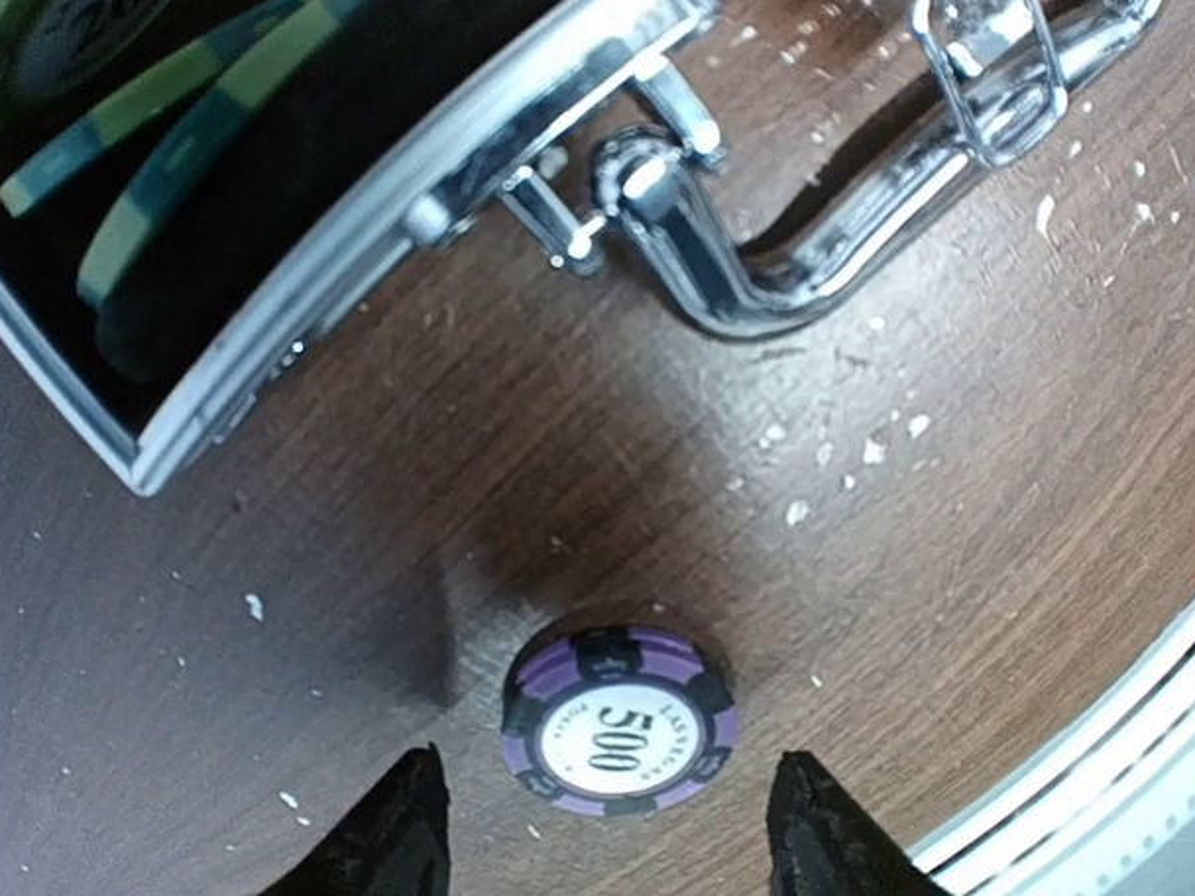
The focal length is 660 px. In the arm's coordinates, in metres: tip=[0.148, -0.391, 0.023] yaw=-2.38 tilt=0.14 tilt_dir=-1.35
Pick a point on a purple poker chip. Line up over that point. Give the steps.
Purple poker chip: pixel (620, 714)
Spot straight below the gripper: (603, 747)
Error right in the image ≈ 0.003 m
Error up in the image ≈ 0.008 m
Image right, in the arm's axes = (cos(yaw), sin(yaw)) = (cos(-2.38), sin(-2.38)) = (-0.724, -0.690)
Image up, in the arm's axes = (-sin(yaw), cos(yaw)) = (0.690, -0.724)
Move = error right × image right + error up × image up = 0.003 × (-0.724, -0.690) + 0.008 × (0.690, -0.724) = (0.003, -0.008) m
Goal = tip + move = (0.148, -0.391) + (0.003, -0.008) = (0.151, -0.399) m
Length of the move = √(0.003² + (-0.008)²) = 0.009 m
Already lined up (within 0.02 m)? 0.009 < 0.02, so yes
